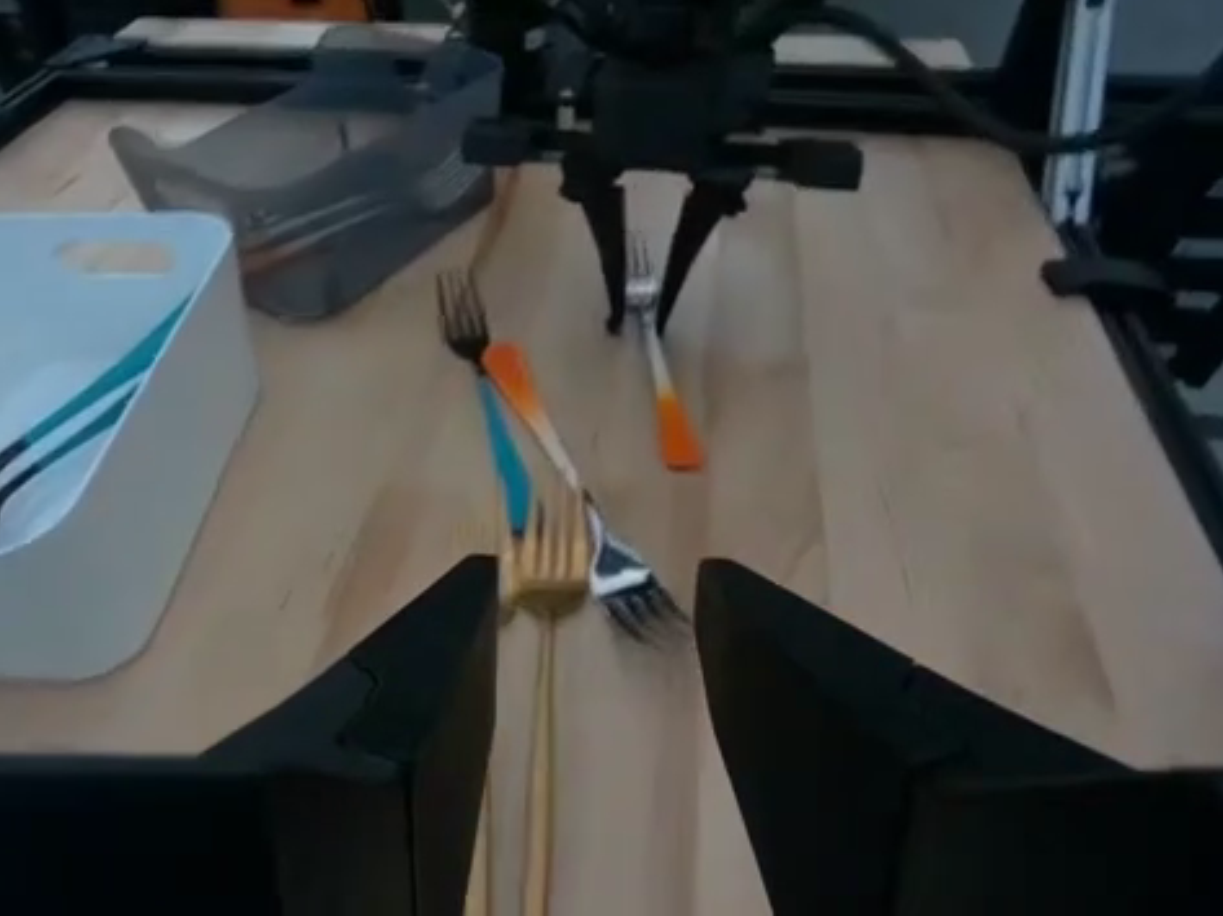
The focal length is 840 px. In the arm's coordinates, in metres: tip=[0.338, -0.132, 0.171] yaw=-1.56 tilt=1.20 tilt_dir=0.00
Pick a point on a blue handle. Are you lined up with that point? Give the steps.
Blue handle: pixel (508, 461)
Spot straight below the gripper: below the image
Gap right in the image ≈ -0.019 m
Gap up in the image ≈ 0.208 m
Image right, in the arm's axes = (cos(yaw), sin(yaw)) = (cos(-1.56), sin(-1.56)) = (0.011, -1.000)
Image up, in the arm's axes = (-sin(yaw), cos(yaw)) = (1.000, 0.011)
Move = gap right * image right + gap up * image up = -0.019 * (0.011, -1.000) + 0.208 * (1.000, 0.011) = (0.208, 0.021) m
New position = tip + move = (0.338, -0.132) + (0.208, 0.021) = (0.546, -0.111) m
Distance to move = sqrt(0.208^2 + 0.021^2) = 0.209 m
Lined up (within 0.02 m)? 0.209 >= 0.02, so no
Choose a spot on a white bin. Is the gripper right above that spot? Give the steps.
White bin: pixel (42, 606)
Spot straight below the gripper: below the image
Gap right in the image ≈ -0.163 m
Gap up in the image ≈ 0.097 m
Image right, in the arm's axes = (cos(yaw), sin(yaw)) = (cos(-1.56), sin(-1.56)) = (0.011, -1.000)
Image up, in the arm's axes = (-sin(yaw), cos(yaw)) = (1.000, 0.011)
Move = gap right * image right + gap up * image up = -0.163 * (0.011, -1.000) + 0.097 * (1.000, 0.011) = (0.095, 0.164) m
New position = tip + move = (0.338, -0.132) + (0.095, 0.164) = (0.433, 0.032) m
Distance to move = sqrt(0.095^2 + 0.164^2) = 0.190 m
Lined up (within 0.02 m)? 0.190 >= 0.02, so no
